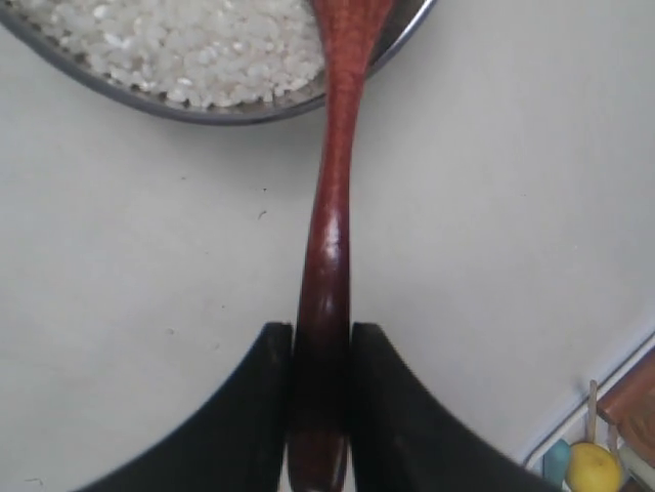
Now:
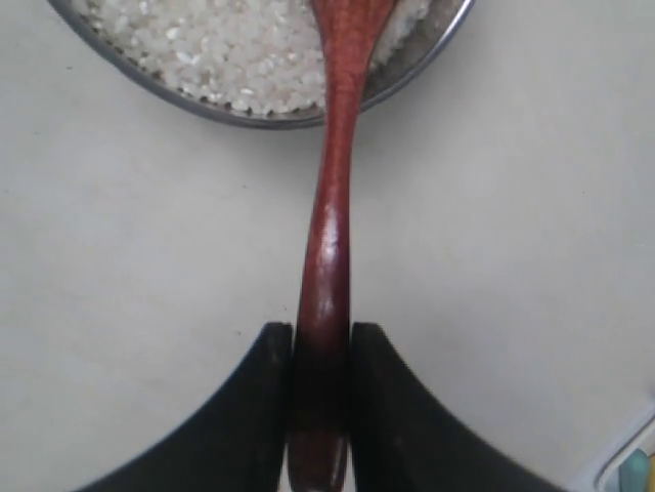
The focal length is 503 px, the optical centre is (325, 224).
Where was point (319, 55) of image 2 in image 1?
[269, 48]
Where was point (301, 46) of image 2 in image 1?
[248, 35]
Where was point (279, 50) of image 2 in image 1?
[224, 38]
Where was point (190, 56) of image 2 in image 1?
[121, 39]
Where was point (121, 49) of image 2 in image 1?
[38, 26]
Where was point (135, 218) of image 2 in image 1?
[58, 210]
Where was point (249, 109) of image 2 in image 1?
[186, 100]
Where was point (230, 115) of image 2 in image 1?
[167, 107]
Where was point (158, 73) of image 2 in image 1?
[82, 55]
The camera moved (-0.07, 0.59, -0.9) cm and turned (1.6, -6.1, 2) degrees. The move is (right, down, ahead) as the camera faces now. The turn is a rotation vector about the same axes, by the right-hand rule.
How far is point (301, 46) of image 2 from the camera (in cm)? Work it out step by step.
Same point in image 1: (248, 35)
Lens distortion: small
Corrected for the turn = (248, 35) rotated by (-1.6, 6.1, -2) degrees = (296, 55)
Parallax in y = 55 - 46 = 9 px, too small to triangulate
Depth by eye ~ 14.9 cm
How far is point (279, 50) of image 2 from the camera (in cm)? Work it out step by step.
Same point in image 1: (224, 38)
Lens distortion: small
Corrected for the turn = (224, 38) rotated by (-1.6, 6.1, -2) degrees = (273, 59)
Parallax in y = 59 - 50 = 9 px, too small to triangulate
Depth by eye ~ 14.5 cm
